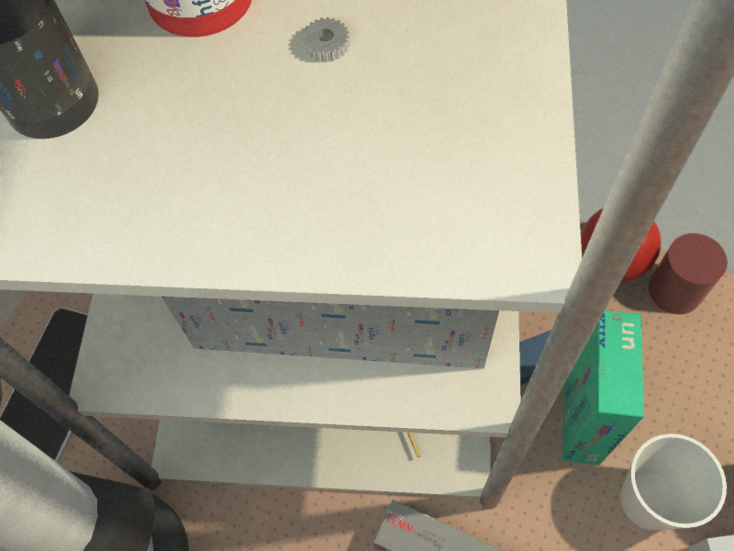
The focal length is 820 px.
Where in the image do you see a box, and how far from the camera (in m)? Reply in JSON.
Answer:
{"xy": [604, 389], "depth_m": 0.653}

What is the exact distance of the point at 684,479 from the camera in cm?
74.6

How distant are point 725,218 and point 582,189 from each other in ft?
1.125

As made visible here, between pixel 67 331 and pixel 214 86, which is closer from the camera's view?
pixel 214 86

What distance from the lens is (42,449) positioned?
2.637 feet

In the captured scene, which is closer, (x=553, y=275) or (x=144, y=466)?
(x=553, y=275)

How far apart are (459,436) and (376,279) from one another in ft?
1.461

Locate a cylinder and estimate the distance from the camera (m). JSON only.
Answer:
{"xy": [687, 273], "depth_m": 0.792}

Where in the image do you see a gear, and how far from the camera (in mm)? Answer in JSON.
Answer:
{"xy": [326, 47], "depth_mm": 437}

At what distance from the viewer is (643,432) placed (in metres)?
0.798

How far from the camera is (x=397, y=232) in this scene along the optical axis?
0.393 metres

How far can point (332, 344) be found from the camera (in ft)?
1.882

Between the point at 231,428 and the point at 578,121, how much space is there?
5.137 ft

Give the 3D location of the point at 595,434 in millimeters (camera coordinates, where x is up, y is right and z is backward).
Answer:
(-137, 196, -699)

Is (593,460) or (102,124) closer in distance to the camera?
(102,124)

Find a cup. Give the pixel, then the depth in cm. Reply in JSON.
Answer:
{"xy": [672, 484], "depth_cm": 76.7}

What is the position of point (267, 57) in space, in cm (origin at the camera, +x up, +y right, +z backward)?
(11.9, -5.4, -44.5)

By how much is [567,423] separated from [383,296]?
46.0cm

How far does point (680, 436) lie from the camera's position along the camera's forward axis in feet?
2.316

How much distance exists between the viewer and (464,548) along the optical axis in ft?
2.366

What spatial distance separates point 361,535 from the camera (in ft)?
2.507
